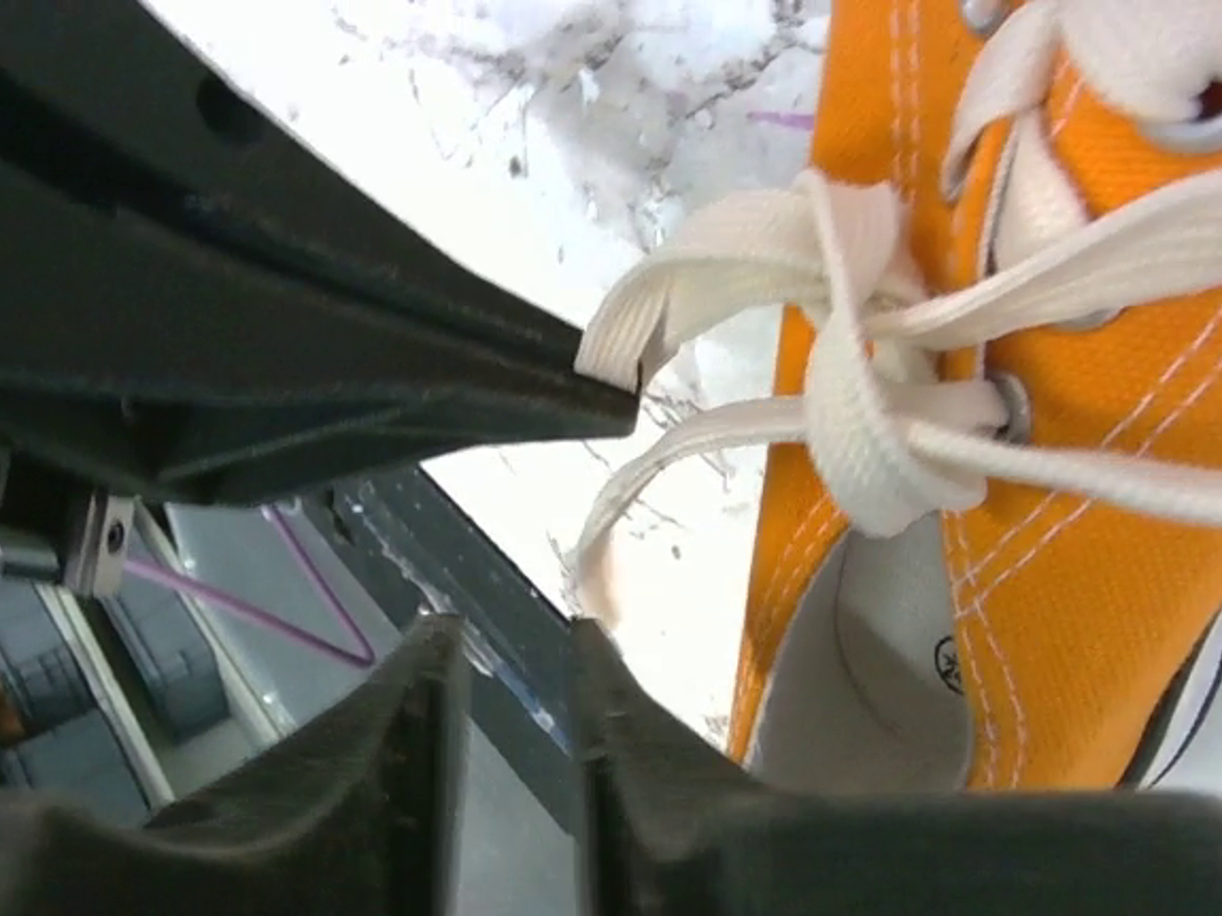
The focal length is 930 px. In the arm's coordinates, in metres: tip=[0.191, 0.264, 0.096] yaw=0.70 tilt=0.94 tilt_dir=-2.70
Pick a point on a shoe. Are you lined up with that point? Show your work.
Shoe: at (1095, 253)
Where the gripper would land if lowered straight down: (849, 453)
Error right in the picture ≈ 0.057 m
Error up in the picture ≈ 0.077 m
Picture right, in the arm's axes = (cos(yaw), sin(yaw)) = (cos(0.70), sin(0.70)) = (0.765, 0.644)
Picture up, in the arm's axes = (-sin(yaw), cos(yaw)) = (-0.644, 0.765)
Move = error right × picture right + error up × picture up = 0.057 × (0.765, 0.644) + 0.077 × (-0.644, 0.765) = (-0.006, 0.096) m
New position = tip + move = (0.191, 0.264) + (-0.006, 0.096) = (0.185, 0.360) m
Distance to move = √((-0.006)² + 0.096²) = 0.096 m
Lined up (within 0.02 m)? 0.096 ≥ 0.02, so no
